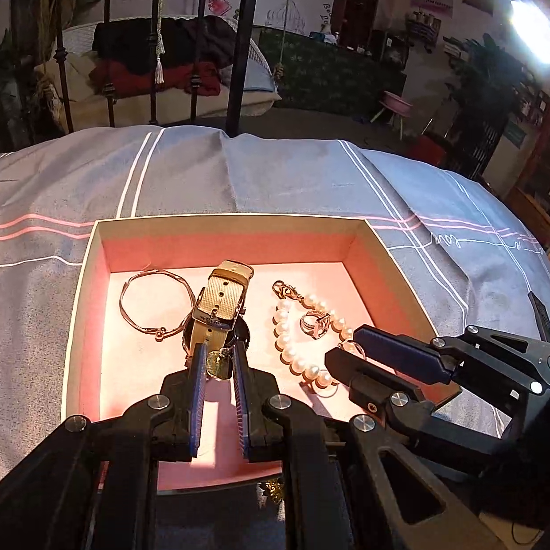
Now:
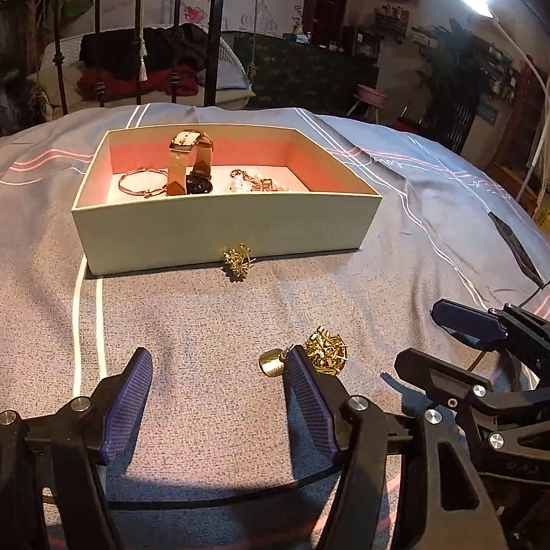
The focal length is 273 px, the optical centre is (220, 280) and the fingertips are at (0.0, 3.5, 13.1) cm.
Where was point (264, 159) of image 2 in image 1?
[316, 254]
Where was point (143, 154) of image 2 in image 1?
[153, 246]
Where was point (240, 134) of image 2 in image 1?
[288, 225]
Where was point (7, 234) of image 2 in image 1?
out of view
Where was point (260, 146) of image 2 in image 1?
[312, 239]
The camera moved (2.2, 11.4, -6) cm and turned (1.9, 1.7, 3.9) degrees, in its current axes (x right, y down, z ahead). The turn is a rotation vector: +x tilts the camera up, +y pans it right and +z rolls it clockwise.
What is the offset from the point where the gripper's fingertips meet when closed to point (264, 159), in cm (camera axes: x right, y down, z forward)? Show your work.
Match in image 1: (316, 254)
Lens distortion: too large to triangulate
Estimated depth ~ 27.6 cm
Right of the camera ~ 4.8 cm
Down from the camera ~ -13.3 cm
Offset = (right, down, depth) - fingertips = (4.8, -13.3, 27.6) - (0.0, 3.5, 13.1) = (4.8, -16.8, 14.5) cm
If I closed now, would that point be between the fingertips? no
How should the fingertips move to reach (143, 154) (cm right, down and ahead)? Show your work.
Match in image 1: (153, 246)
Lens distortion: too large to triangulate
Estimated depth ~ 24.4 cm
Right of the camera ~ -7.7 cm
Down from the camera ~ -12.5 cm
Offset = (right, down, depth) - fingertips = (-7.7, -12.5, 24.4) - (0.0, 3.5, 13.1) = (-7.7, -16.0, 11.3) cm
If I closed now, would that point be between the fingertips? no
